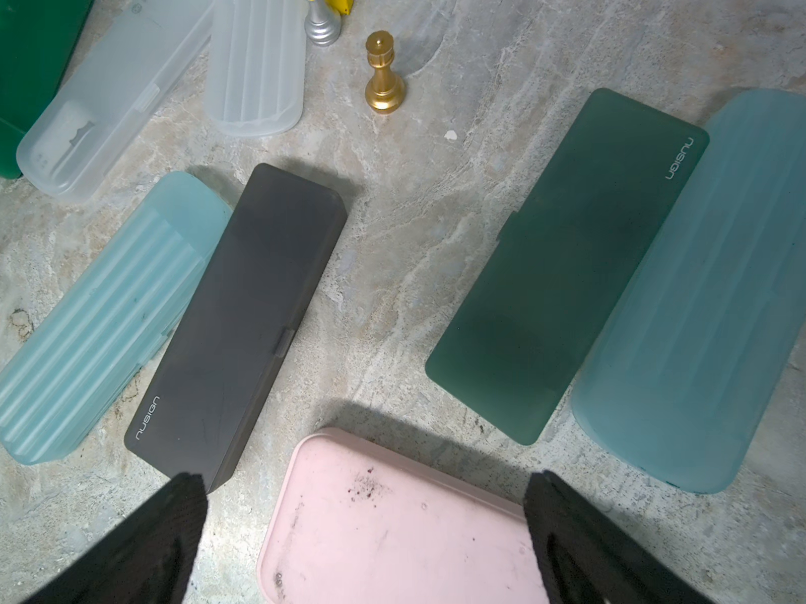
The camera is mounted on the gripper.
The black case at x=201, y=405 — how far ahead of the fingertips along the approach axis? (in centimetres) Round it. 10 centimetres
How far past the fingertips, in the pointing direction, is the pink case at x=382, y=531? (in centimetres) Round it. 5 centimetres
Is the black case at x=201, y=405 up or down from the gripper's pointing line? down
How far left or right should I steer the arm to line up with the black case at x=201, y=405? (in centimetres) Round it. left: 10 centimetres
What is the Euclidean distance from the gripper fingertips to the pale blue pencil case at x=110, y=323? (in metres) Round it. 0.24 metres
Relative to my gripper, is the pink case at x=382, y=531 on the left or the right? right
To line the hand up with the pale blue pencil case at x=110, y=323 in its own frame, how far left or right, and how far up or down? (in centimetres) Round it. left: 18 centimetres, down: 4 centimetres
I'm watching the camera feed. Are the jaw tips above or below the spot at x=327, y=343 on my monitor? below
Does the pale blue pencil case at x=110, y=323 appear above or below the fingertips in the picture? above
